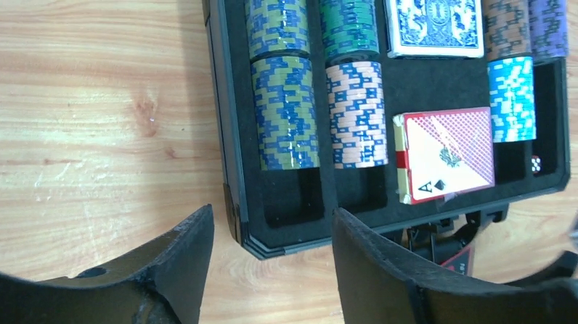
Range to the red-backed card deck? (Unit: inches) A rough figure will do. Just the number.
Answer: 9
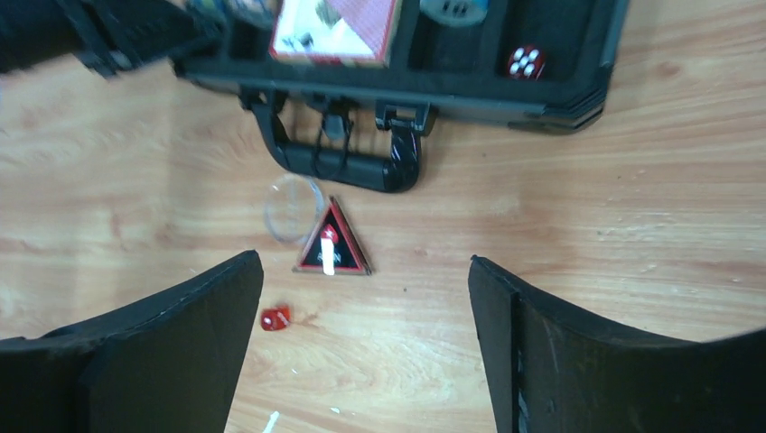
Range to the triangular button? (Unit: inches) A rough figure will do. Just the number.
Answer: 12
